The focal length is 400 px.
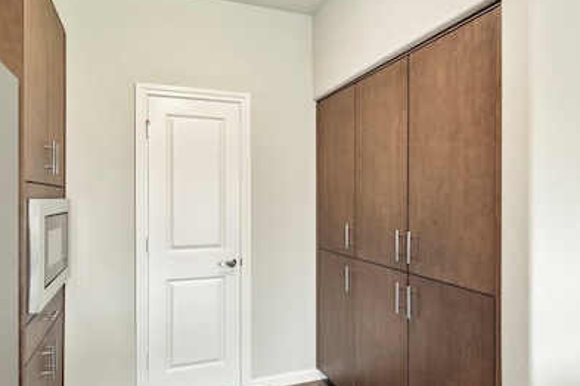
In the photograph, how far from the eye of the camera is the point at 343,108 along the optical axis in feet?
8.74

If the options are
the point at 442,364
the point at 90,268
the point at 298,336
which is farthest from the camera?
the point at 298,336

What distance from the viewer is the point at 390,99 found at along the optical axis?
7.14 feet

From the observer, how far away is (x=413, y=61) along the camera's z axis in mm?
1980

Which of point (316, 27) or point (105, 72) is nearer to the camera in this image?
point (105, 72)

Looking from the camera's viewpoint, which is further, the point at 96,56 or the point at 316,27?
the point at 316,27

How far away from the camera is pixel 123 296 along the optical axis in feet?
8.10

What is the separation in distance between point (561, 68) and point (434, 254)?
86cm

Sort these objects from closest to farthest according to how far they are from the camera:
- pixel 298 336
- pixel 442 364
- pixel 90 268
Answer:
1. pixel 442 364
2. pixel 90 268
3. pixel 298 336

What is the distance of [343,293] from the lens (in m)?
2.66

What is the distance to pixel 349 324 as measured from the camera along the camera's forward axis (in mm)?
2584

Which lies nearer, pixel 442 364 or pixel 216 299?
pixel 442 364

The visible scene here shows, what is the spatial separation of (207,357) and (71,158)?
1.55m

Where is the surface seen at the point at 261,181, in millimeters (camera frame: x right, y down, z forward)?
(-204, -77, 2849)

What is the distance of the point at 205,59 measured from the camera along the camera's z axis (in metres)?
2.71

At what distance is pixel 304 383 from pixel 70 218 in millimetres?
1973

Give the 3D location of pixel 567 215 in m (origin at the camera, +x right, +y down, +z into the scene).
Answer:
(0.93, 0.08, 1.41)

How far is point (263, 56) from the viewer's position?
2.87 m

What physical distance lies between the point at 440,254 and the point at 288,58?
6.00ft

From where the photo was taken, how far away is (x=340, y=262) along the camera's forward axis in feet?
8.87

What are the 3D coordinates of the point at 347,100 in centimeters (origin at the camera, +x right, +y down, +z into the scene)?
(36, -59, 261)

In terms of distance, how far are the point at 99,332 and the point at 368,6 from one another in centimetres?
249

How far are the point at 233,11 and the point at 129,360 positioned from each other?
7.96 ft
